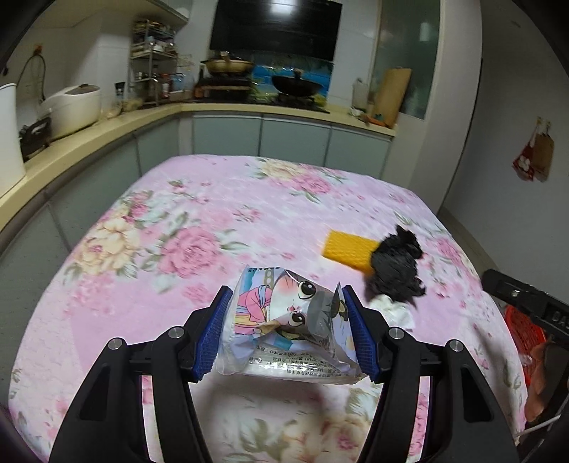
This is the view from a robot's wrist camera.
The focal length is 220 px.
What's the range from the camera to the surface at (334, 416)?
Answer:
I'd say 12.2 centimetres.
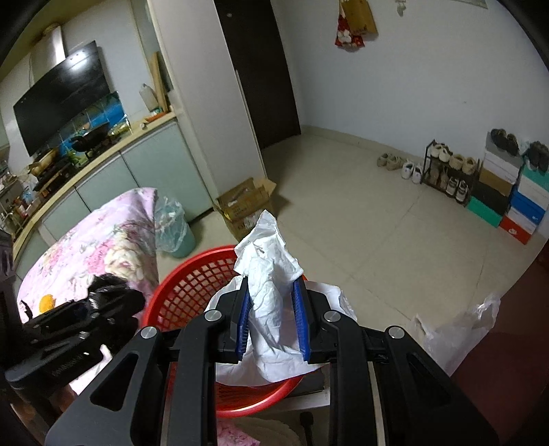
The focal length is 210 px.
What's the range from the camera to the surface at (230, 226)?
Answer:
I'd say 118.9 centimetres.
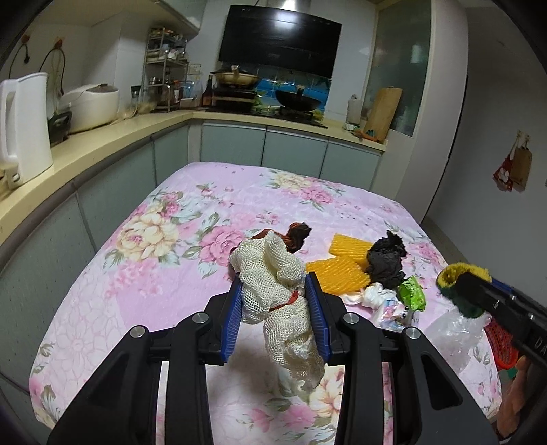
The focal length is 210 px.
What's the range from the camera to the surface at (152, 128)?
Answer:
I'd say 60.6 centimetres.
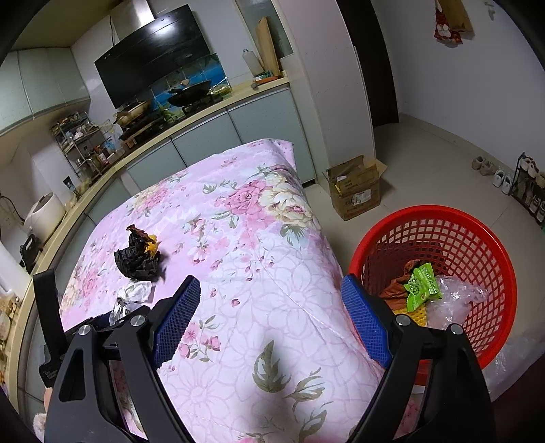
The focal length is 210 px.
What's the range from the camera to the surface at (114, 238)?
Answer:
I'd say 41.8 centimetres.
